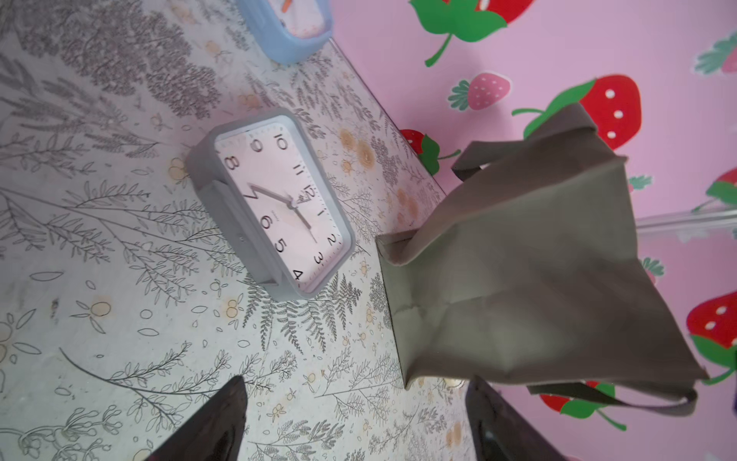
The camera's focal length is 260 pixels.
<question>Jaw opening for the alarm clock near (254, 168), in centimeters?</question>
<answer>11.0 cm, roughly.</answer>
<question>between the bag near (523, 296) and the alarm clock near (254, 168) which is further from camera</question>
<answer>the bag</answer>
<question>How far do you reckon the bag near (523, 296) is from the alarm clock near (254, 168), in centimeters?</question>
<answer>approx 30.9 cm</answer>
